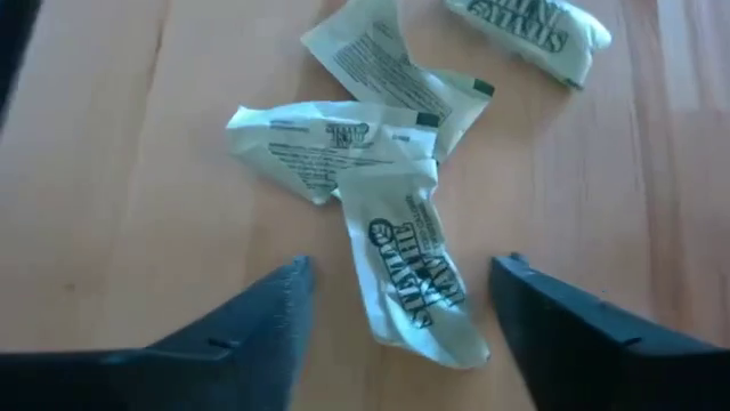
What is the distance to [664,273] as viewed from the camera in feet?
0.345

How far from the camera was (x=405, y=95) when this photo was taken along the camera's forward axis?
0.373ft

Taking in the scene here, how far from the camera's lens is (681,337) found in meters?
0.062

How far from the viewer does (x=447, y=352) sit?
9.6cm

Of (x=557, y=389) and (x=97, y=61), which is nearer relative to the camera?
(x=557, y=389)

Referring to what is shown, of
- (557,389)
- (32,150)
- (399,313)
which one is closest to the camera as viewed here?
(557,389)

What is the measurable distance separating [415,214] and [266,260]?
4.5cm

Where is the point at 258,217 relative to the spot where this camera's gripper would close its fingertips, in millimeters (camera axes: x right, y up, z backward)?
(-44, 15, -2)

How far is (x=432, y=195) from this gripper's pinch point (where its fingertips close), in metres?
0.023

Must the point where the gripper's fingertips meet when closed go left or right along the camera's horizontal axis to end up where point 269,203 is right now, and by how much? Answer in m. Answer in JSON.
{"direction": "left", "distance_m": 0.041}

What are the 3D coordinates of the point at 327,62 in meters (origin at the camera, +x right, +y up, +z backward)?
(-0.013, 0.046, -0.118)

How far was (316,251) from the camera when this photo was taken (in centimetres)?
10.8

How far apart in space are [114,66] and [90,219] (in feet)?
0.173

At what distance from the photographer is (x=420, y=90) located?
114 mm

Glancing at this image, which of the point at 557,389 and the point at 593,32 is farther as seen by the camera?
the point at 593,32

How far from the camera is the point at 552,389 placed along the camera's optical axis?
0.253ft

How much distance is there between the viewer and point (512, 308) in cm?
9.2

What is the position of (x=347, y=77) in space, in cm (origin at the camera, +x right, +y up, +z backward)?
(-0.7, 4.1, -11.7)

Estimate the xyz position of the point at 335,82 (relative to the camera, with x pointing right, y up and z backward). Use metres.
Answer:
(-0.011, 0.040, -0.120)

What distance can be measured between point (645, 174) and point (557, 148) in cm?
2.7

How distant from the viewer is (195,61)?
124 mm

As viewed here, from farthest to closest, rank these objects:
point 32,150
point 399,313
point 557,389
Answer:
point 32,150 → point 399,313 → point 557,389

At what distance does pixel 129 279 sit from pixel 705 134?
180 mm

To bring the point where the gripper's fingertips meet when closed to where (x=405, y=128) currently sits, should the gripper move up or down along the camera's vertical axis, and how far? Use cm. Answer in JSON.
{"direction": "up", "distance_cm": 4.2}

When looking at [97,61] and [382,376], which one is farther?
[97,61]

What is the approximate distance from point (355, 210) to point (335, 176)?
0.037 ft

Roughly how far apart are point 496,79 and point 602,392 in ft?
0.305
